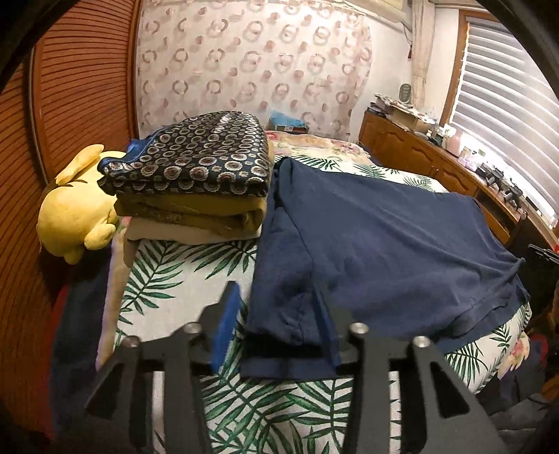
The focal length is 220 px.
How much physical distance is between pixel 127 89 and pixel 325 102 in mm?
1766

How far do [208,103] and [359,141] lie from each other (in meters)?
1.669

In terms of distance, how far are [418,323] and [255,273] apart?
166 millimetres

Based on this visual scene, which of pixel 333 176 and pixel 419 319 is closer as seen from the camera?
pixel 419 319

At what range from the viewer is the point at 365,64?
5.094 ft

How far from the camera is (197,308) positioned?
161mm

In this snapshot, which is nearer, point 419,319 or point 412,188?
point 419,319

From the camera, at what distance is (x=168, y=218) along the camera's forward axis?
7.63 inches

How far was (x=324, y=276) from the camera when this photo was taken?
199 millimetres

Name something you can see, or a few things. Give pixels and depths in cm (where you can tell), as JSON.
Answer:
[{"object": "navy blue shirt", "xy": [377, 238], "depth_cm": 25.3}, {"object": "yellow plush toy", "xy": [73, 210]}]

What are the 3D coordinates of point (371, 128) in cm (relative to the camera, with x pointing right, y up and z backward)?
(99.8, 110.2, -193.3)

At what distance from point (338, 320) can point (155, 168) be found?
0.174 metres

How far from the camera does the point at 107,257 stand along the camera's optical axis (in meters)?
0.413

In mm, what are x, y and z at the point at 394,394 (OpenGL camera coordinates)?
(93, -128, -114)

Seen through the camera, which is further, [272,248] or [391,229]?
[391,229]

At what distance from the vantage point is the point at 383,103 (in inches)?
65.56

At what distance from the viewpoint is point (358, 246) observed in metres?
0.240

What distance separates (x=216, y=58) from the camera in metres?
1.370
